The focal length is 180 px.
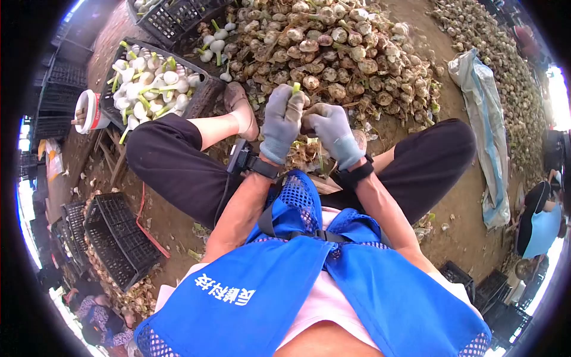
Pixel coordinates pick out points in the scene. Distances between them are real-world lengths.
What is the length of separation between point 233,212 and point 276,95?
211mm

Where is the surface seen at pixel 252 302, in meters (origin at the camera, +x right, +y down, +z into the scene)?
(-0.039, 0.109, 0.129)

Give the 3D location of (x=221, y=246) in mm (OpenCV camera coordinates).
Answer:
(-130, 119, 277)

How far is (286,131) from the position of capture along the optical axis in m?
0.285

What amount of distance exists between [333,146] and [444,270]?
930mm

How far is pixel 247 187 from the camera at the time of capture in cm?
31.1

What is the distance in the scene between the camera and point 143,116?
404 millimetres

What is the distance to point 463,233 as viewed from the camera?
64.3cm

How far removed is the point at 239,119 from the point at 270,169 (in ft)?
1.031

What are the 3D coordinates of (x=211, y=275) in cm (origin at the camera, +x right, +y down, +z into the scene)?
(-10.3, 11.8, 17.9)

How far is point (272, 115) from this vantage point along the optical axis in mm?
285

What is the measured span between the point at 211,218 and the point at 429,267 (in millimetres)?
391

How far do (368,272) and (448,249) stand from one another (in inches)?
36.02

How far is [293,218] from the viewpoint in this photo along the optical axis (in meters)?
0.299

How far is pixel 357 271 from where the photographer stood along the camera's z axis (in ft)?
0.510

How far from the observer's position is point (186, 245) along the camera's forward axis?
0.680 meters

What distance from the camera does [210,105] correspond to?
621mm
